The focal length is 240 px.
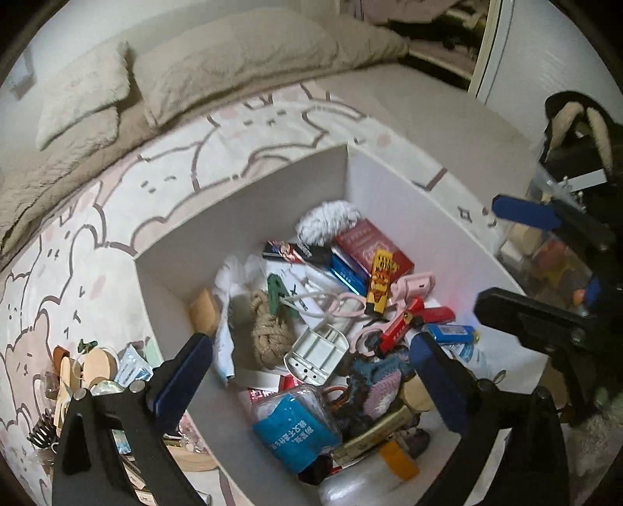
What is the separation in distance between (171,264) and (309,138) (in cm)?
36.0

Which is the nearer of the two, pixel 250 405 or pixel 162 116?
pixel 250 405

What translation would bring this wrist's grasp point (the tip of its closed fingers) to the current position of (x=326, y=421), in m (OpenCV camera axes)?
(0.014, 0.095, 0.040)

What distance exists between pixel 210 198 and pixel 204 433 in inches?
13.38

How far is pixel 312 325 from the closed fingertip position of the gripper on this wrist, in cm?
10.8

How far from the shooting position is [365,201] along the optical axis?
26.0 cm

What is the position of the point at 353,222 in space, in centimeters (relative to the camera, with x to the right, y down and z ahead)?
(5.4, -5.3, 28.3)

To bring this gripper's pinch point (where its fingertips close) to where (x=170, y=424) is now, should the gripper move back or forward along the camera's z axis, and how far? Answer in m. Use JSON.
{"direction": "back", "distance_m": 0.066}

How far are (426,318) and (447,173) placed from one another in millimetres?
325

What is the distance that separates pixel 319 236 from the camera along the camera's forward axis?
0.276 metres

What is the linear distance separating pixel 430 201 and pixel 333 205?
0.123 metres

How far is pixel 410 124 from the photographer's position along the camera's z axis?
18.51 inches

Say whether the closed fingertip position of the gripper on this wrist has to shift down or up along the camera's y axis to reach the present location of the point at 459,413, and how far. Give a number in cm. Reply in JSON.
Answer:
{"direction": "down", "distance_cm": 1.8}

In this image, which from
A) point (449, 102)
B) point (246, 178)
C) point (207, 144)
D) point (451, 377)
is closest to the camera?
point (451, 377)

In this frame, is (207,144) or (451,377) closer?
(451,377)

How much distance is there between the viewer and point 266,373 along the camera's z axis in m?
0.216

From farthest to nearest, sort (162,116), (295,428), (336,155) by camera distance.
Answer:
(162,116), (336,155), (295,428)

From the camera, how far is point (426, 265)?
234 millimetres

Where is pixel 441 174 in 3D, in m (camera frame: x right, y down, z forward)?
(0.253, -0.177, 0.384)

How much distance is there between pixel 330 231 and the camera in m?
0.274

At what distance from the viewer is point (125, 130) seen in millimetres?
434

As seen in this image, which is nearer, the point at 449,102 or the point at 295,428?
the point at 295,428

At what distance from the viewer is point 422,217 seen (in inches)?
8.12

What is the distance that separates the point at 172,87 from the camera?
0.452 meters

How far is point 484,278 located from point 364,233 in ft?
0.475

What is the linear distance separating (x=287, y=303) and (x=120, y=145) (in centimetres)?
66.4

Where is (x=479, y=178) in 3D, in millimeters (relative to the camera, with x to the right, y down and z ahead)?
(352, -184, 379)
